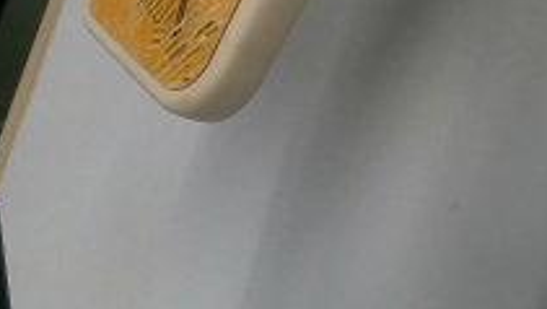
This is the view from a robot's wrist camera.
- Can you tell me which is farther away, the spot at (517, 203) or the spot at (45, 229)?
= spot at (45, 229)
- Give me the direct distance from the spot at (517, 203) to the spot at (45, 229). Use mm. Leave out the unit.
= 256
- please estimate depth for the spot at (125, 198)
Use mm. Leave out the unit.
= 267
